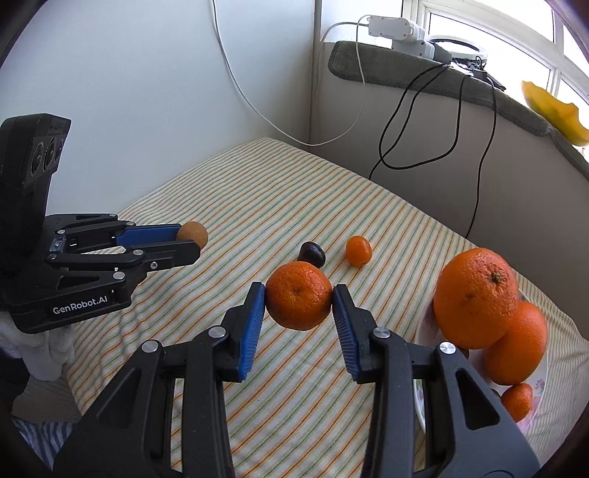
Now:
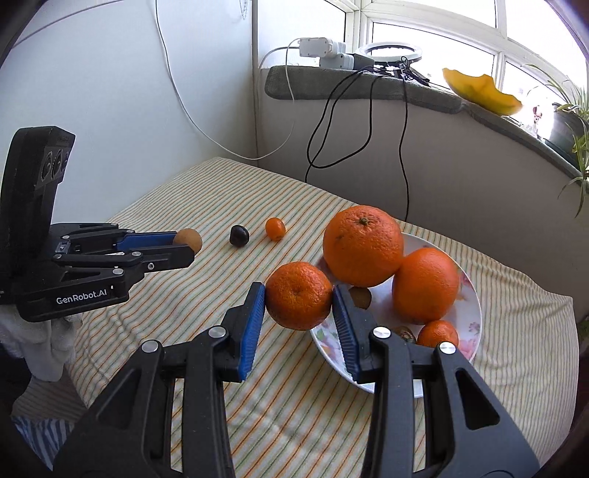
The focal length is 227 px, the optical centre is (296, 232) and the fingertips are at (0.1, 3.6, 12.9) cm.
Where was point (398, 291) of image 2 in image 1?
[499, 353]
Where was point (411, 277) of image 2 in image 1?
[515, 340]
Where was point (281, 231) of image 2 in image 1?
[368, 256]
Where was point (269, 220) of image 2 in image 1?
[354, 240]
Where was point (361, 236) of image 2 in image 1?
[494, 299]
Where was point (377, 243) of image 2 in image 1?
[505, 308]
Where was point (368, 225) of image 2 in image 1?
[500, 284]
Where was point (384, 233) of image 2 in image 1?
[512, 296]
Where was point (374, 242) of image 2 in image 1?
[503, 308]
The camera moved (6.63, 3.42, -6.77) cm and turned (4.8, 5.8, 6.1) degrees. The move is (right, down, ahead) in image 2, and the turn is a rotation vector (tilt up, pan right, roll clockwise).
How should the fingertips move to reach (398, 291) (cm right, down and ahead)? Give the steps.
Match in image 1: (499, 353)
Lens distortion: too large to triangulate
Estimated depth ≈ 17.5 cm
Right of the camera ≈ 8.7 cm
Down from the camera ≈ 5.0 cm
Offset = (right, down, depth) - fingertips = (8.7, 5.0, 17.5) - (0.1, 3.6, 12.9) = (8.6, 1.4, 4.6) cm
Would the fingertips close on that exact spot? no
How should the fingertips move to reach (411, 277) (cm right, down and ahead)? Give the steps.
Match in image 1: (515, 340)
Lens distortion: too large to triangulate
Estimated depth ≈ 16.7 cm
Right of the camera ≈ 9.5 cm
Down from the camera ≈ 3.7 cm
Offset = (right, down, depth) - fingertips = (9.5, 3.7, 16.7) - (0.1, 3.6, 12.9) = (9.4, 0.1, 3.8) cm
Would the fingertips close on that exact spot? no
